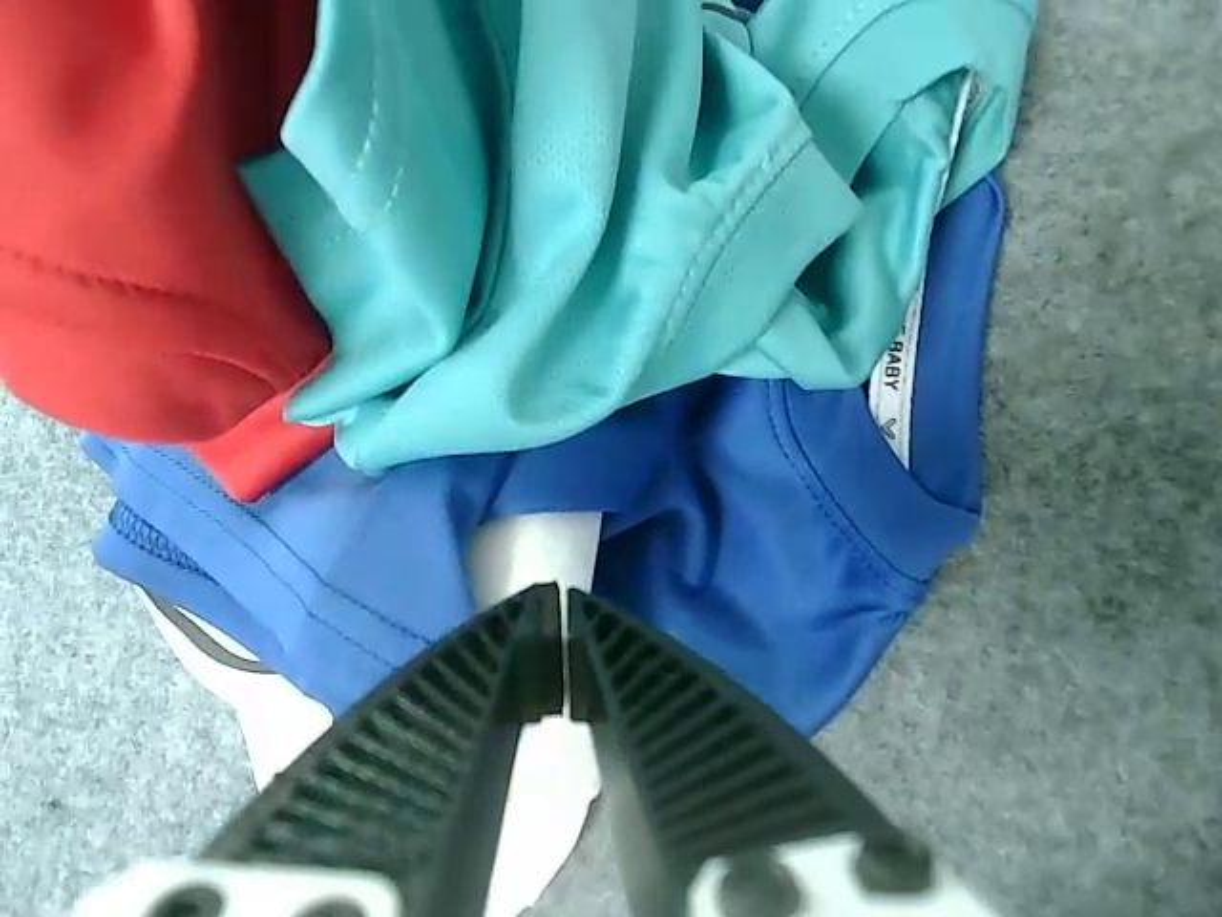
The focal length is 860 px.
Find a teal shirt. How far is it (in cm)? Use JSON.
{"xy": [573, 213], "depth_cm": 14.4}
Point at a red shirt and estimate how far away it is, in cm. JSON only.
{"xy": [132, 213], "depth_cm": 12.3}
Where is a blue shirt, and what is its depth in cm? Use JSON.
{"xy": [764, 533], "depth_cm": 22.5}
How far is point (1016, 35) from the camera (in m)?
0.188
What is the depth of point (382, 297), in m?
0.164
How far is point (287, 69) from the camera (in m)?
0.148
